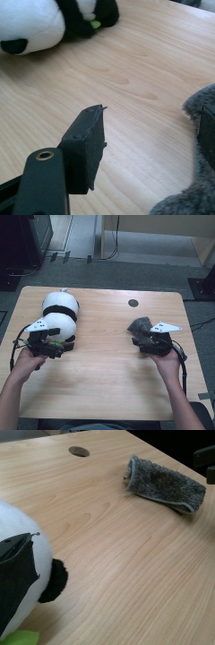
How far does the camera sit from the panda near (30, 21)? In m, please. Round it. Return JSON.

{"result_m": 0.28}

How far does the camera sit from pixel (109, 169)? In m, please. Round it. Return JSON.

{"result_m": 0.20}

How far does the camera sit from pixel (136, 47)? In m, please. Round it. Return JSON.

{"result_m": 0.32}

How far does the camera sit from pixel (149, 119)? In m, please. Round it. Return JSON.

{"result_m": 0.23}

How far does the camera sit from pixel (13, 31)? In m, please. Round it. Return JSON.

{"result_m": 0.28}

